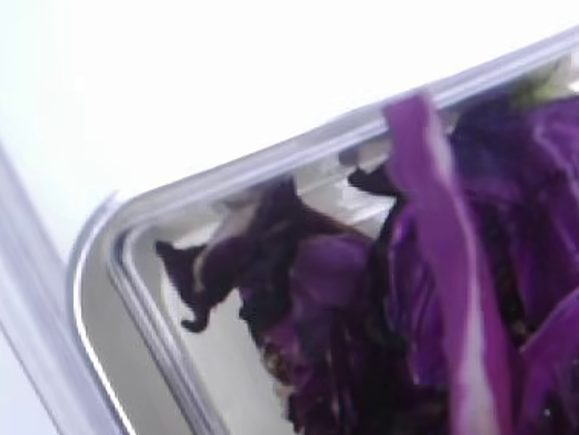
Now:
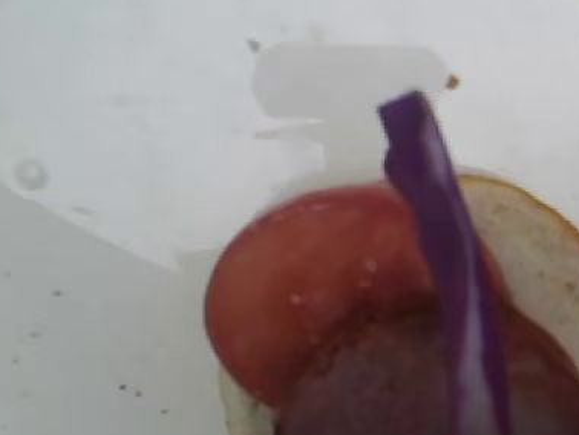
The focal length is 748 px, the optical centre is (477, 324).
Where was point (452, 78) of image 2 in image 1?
out of view
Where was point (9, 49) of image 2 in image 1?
out of view
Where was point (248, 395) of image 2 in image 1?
out of view
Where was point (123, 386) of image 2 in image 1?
out of view
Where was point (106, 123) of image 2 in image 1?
out of view
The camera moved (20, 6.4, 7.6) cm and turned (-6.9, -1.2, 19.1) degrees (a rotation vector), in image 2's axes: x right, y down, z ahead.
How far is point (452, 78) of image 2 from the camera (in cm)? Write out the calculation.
Match in image 1: out of view, so can't triangulate
Depth: about 15.5 cm
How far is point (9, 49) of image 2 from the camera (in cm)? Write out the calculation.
Match in image 1: out of view, so can't triangulate
Depth: about 14.3 cm
